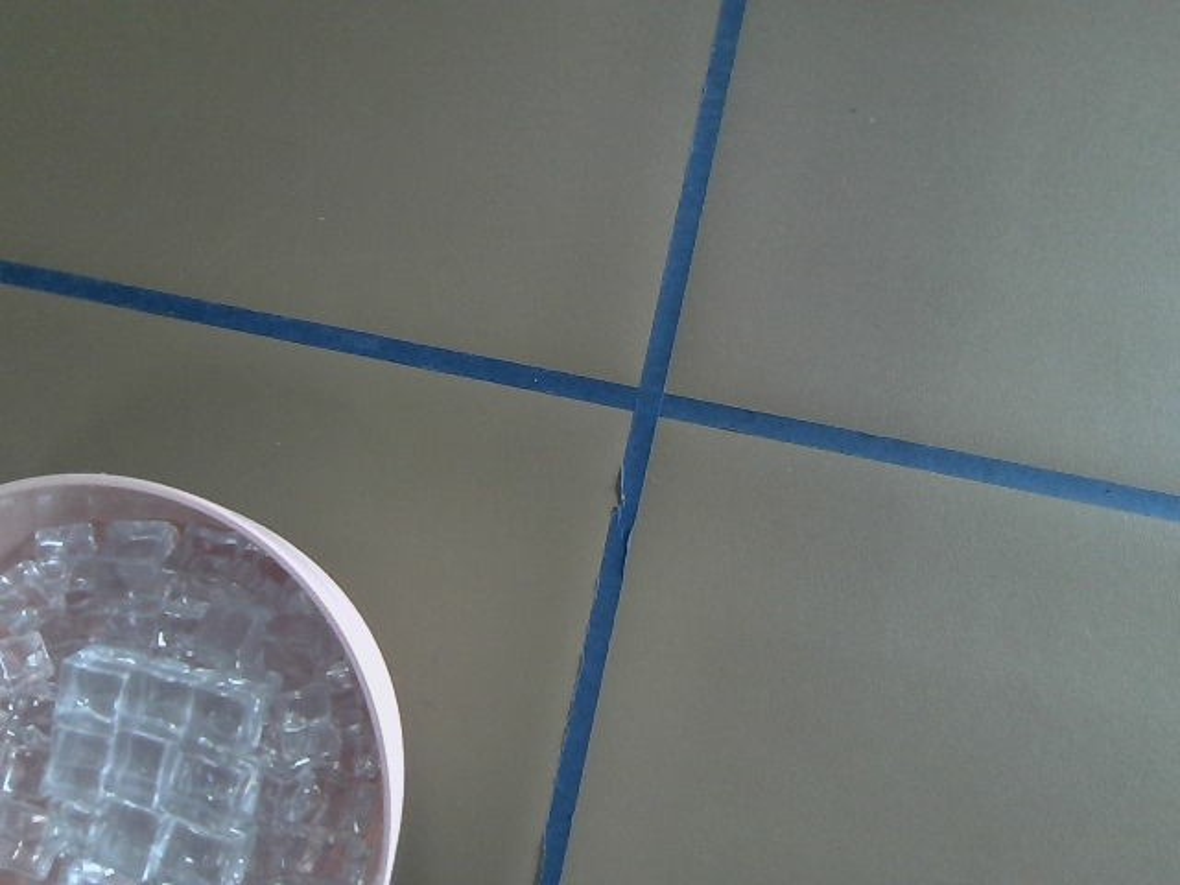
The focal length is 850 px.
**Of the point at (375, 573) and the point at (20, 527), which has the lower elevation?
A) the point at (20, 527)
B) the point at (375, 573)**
B

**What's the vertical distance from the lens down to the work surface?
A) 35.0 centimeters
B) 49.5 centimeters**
A

